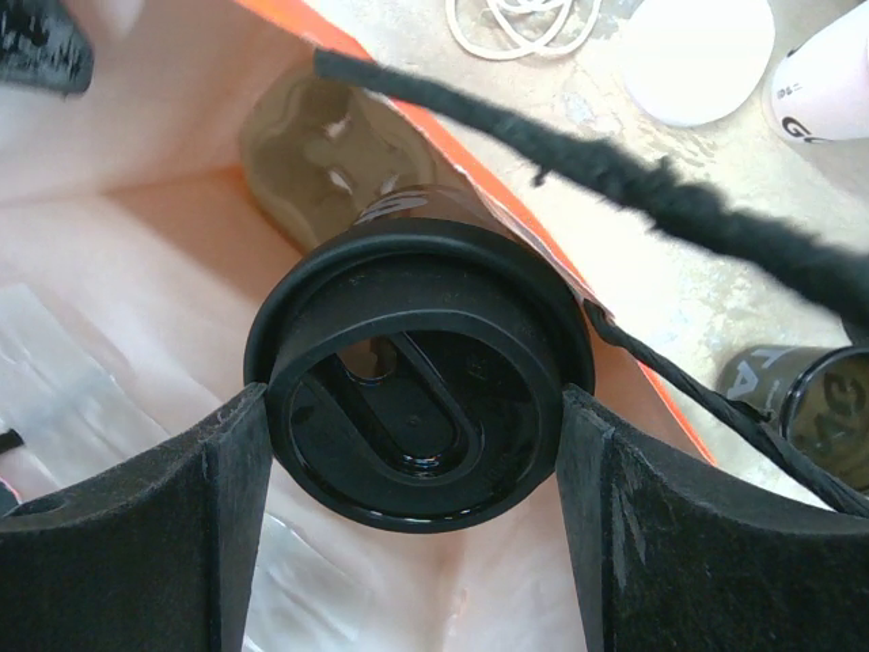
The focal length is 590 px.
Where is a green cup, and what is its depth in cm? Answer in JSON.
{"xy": [843, 400], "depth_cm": 38.5}
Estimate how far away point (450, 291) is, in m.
0.127
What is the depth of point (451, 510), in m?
0.157
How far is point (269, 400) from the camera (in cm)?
13.5
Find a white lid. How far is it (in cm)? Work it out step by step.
Location: (695, 44)
Endpoints: (621, 63), (767, 63)
Size in the image = 767 - 621 = 146 px
Actual size ~ 9.1 cm
Depth = focal length * actual size / size in the image = 590 * 9.1 / 146 = 36.8 cm
